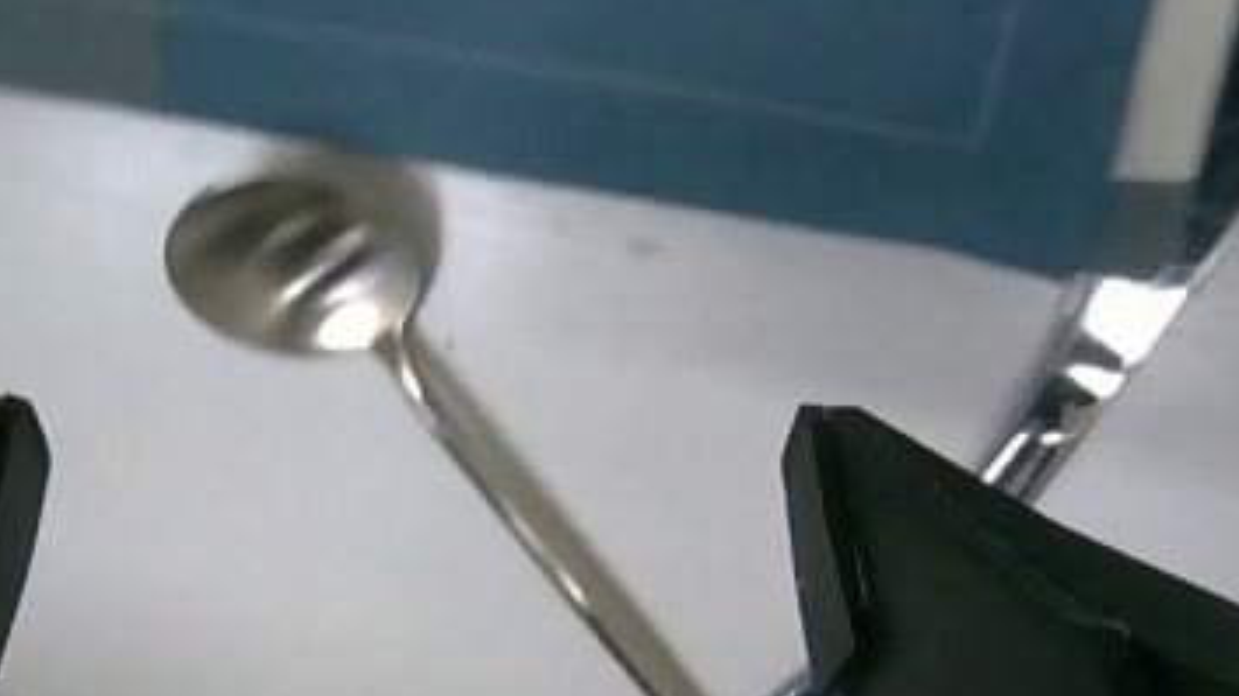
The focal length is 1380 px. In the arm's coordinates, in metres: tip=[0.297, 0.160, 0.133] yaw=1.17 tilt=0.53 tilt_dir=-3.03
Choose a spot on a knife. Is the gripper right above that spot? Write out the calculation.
Knife: at (1219, 162)
Where the gripper would land: (609, 113)
Gap right in the picture ≈ 0.102 m
Gap up in the picture ≈ 0.000 m
Picture right, in the arm's axes = (cos(yaw), sin(yaw)) = (cos(1.17), sin(1.17)) = (0.390, 0.921)
Picture up, in the arm's axes = (-sin(yaw), cos(yaw)) = (-0.921, 0.390)
Move = gap right · picture right + gap up · picture up = 0.102 · (0.390, 0.921) + 0.000 · (-0.921, 0.390) = (0.040, 0.094) m
Target = tip + move = (0.297, 0.160) + (0.040, 0.094) = (0.337, 0.254) m
Length of the move = √(0.040² + 0.094²) = 0.102 m
Lined up (within 0.02 m)? 0.102 ≥ 0.02, so no
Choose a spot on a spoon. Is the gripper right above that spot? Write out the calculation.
Spoon: at (362, 285)
Where the gripper would land: (609, 113)
Gap right in the picture ≈ -0.048 m
Gap up in the picture ≈ -0.039 m
Picture right, in the arm's axes = (cos(yaw), sin(yaw)) = (cos(1.17), sin(1.17)) = (0.390, 0.921)
Picture up, in the arm's axes = (-sin(yaw), cos(yaw)) = (-0.921, 0.390)
Move = gap right · picture right + gap up · picture up = -0.048 · (0.390, 0.921) + (-0.039) · (-0.921, 0.390) = (0.017, -0.059) m
Target = tip + move = (0.297, 0.160) + (0.017, -0.059) = (0.314, 0.101) m
Length of the move = √(0.017² + (-0.059)²) = 0.061 m
Lined up (within 0.02 m)? 0.061 ≥ 0.02, so no
